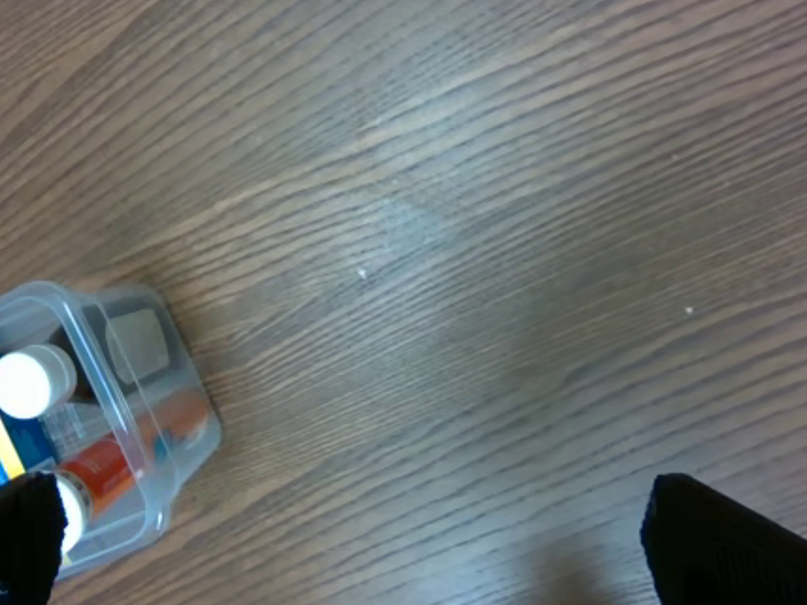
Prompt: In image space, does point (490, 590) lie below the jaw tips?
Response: yes

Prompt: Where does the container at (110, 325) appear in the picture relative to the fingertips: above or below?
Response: above

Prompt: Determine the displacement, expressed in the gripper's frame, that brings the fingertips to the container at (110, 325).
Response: 11.8 centimetres left, then 7.4 centimetres down, then 19.6 centimetres forward

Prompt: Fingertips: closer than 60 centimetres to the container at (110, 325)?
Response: yes

